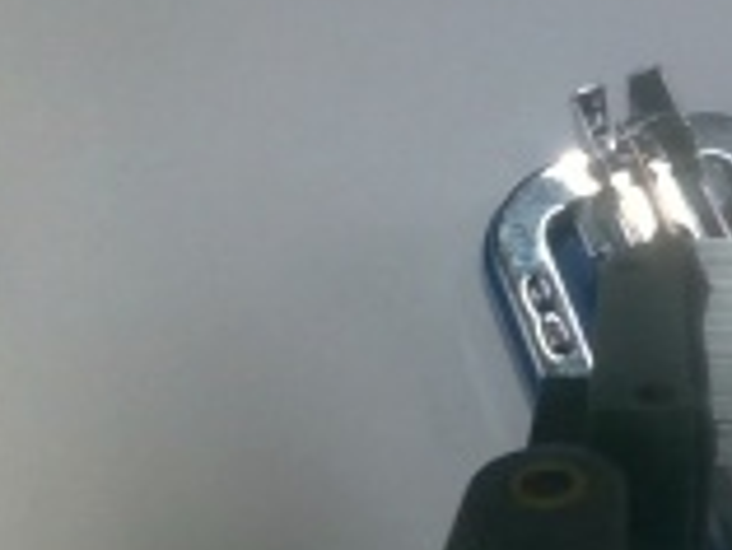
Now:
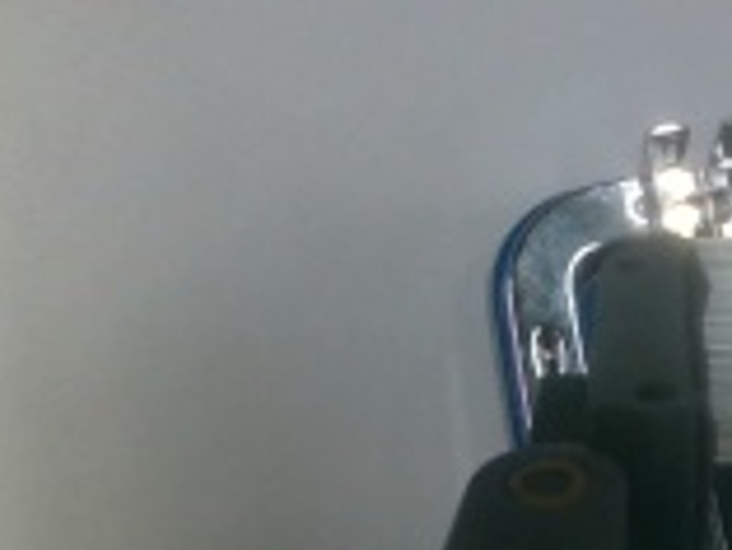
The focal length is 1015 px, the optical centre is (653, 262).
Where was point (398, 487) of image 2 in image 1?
[438, 439]
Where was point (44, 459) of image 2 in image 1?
[141, 479]
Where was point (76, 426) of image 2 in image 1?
[163, 447]
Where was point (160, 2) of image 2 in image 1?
[170, 107]
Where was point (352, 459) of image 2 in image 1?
[395, 425]
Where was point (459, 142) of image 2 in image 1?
[434, 162]
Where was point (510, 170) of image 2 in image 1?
[480, 175]
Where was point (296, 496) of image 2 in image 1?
[355, 464]
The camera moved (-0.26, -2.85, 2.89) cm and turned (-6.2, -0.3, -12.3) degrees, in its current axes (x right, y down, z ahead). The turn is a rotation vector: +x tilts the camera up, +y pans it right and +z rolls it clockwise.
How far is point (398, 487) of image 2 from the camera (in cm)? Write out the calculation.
Same point in image 1: (438, 439)
Lens distortion: small
Corrected for the turn = (438, 439) rotated by (6.2, 0.3, 12.3) degrees = (425, 280)
Parallax in y = 280 − 487 = -207 px
Pixels from centre = 280 − 262 = 18 px
Depth = (focal length × move down − pixels from centre × move ahead) / parallax = (1015 × (-2.85) − 18 × 2.89) / (-207) = (-2892.75 − 52.02) / (-207) = -2944.77 / (-207) = 14.2 cm
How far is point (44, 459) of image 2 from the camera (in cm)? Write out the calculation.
Same point in image 1: (141, 479)
Lens distortion: small
Corrected for the turn = (141, 479) rotated by (6.2, 0.3, 12.3) degrees = (131, 256)
Parallax in y = 256 − 459 = -203 px
Pixels from centre = 256 − 262 = -6 px
Depth = (focal length × move down − pixels from centre × move ahead) / parallax = (1015 × (-2.85) − (-6) × 2.89) / (-203) = (-2892.75 − (-17.34)) / (-203) = -2875.41 / (-203) = 14.2 cm
